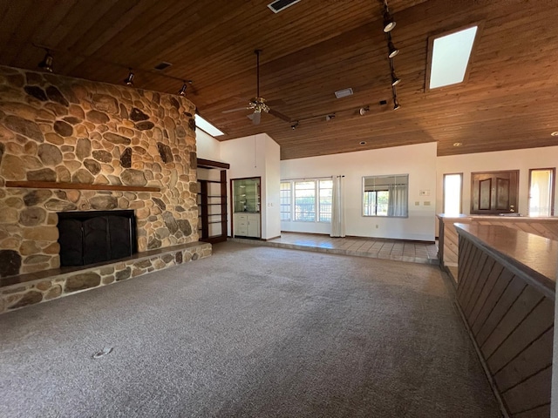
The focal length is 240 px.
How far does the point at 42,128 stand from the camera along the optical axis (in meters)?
3.61

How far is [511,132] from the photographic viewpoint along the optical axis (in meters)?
5.59

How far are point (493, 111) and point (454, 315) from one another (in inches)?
179

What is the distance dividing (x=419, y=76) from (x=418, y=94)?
0.57 m

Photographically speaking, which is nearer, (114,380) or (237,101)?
(114,380)

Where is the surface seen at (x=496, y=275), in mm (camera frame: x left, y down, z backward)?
(-1643, 504, -1782)

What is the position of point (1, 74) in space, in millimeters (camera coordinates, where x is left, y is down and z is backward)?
(3877, -1881, -3295)

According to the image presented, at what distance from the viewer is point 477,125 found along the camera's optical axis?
5.36 meters

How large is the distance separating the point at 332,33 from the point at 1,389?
487 cm

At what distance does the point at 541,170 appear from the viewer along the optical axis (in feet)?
20.8

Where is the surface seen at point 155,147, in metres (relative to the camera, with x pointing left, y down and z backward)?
(2.58, -1.29, -4.94)

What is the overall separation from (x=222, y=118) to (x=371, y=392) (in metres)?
6.32

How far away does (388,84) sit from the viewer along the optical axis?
4.32m

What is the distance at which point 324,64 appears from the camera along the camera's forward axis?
3.94 meters

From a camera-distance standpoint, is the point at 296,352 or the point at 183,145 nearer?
the point at 296,352

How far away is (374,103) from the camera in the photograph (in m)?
4.92

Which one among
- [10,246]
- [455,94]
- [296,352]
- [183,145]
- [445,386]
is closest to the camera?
[445,386]

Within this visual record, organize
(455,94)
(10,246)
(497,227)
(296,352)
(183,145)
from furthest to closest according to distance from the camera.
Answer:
(183,145)
(455,94)
(10,246)
(497,227)
(296,352)

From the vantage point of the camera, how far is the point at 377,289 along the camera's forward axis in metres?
3.44

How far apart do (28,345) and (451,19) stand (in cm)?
588

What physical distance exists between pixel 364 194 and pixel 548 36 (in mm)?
4618

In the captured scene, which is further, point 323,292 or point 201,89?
point 201,89

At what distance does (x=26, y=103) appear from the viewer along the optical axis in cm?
348
